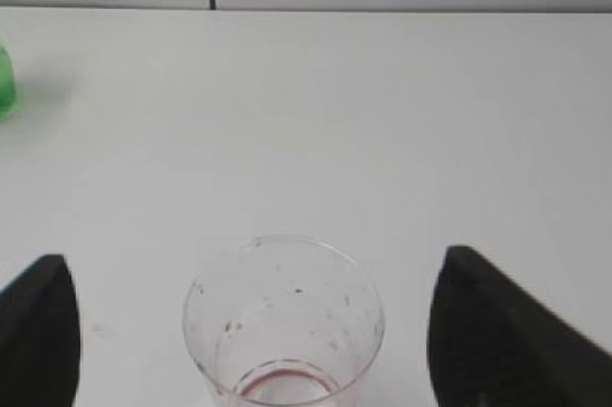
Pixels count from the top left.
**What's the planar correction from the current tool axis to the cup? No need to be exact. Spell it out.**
two centimetres right / sixteen centimetres down

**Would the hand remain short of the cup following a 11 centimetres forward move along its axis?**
yep

